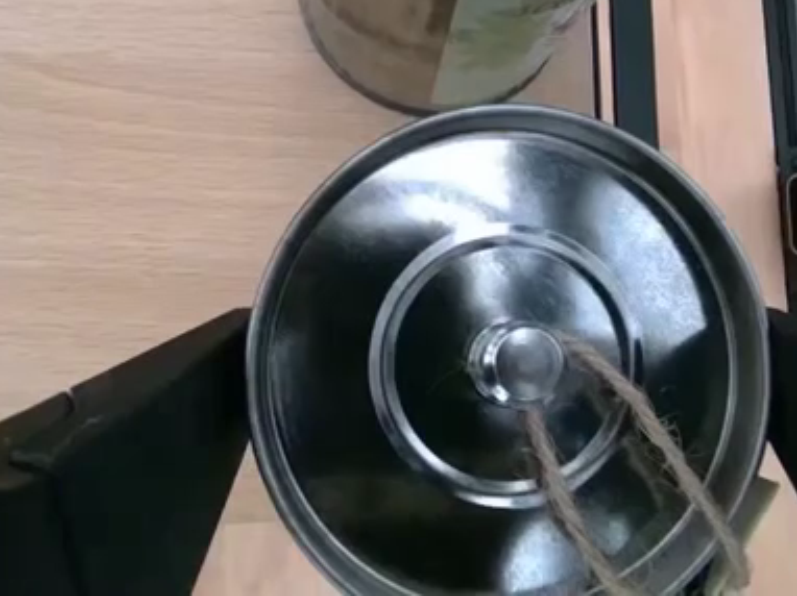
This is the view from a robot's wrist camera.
In the gripper frame, how far must I translate up or down so I'm aligned with the silver tin at pixel column 510, row 232 (meters)? Tell me briefly.
Just 0.022 meters up.
